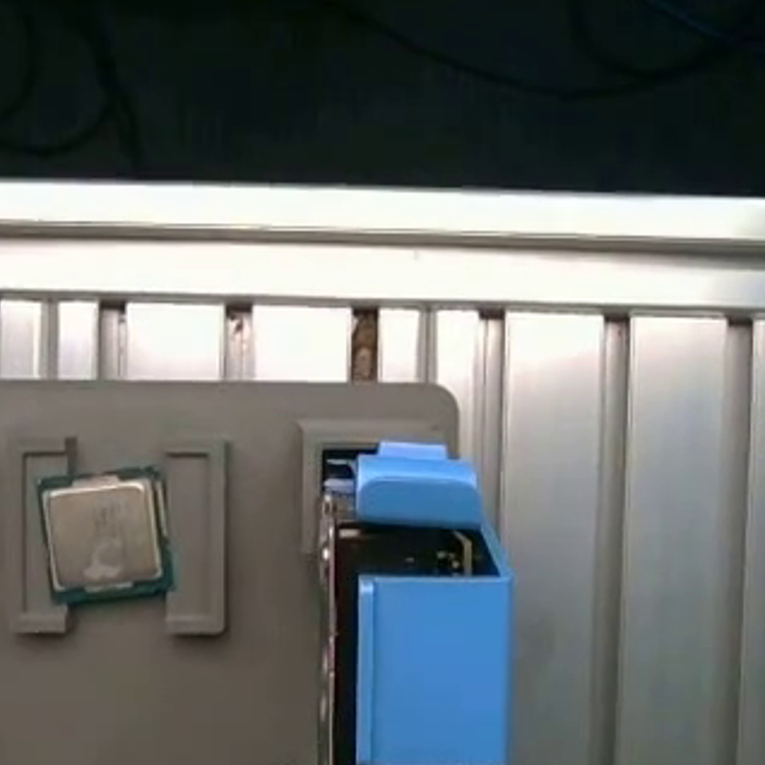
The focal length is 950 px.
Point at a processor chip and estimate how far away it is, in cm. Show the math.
Pixel: (102, 518)
Opposite edges: (99, 475), (112, 597)
Size in pixels = √((112 - 99)² + (597 - 475)²) = 123 px
True size ≈ 3.7 cm
Distance from the camera = focal length × true size / size in pixels = 950 × 3.7 / 123 = 28.6 cm
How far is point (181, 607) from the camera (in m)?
0.285
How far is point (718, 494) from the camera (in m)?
0.304
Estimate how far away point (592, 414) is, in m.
0.303
